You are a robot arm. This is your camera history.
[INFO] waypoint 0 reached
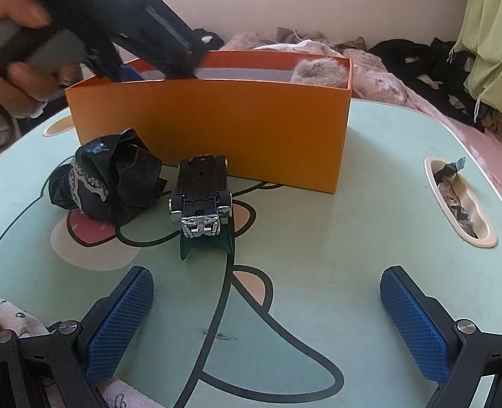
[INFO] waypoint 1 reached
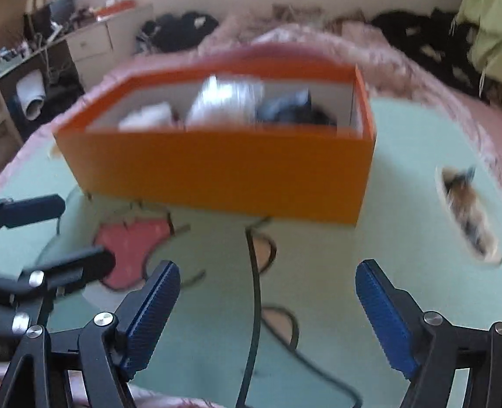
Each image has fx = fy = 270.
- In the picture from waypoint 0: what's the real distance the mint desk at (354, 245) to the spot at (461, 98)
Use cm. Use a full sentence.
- The mint desk at (354, 245) and the spot at (461, 98) sit about 117.3 centimeters from each other.
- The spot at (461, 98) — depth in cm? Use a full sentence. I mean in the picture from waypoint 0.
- The camera is separated from the spot at (461, 98) by 82.4 centimeters.
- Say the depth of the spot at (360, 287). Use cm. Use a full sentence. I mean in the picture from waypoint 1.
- In camera coordinates, the spot at (360, 287) has a depth of 9.9 centimeters.
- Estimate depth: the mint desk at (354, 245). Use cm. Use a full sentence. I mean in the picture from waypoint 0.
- The distance between the camera and the mint desk at (354, 245) comes out to 14.8 centimeters.
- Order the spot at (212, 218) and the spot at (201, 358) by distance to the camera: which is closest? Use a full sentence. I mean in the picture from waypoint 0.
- Comparing the spot at (212, 218) with the spot at (201, 358), the nearer to the camera is the spot at (201, 358).
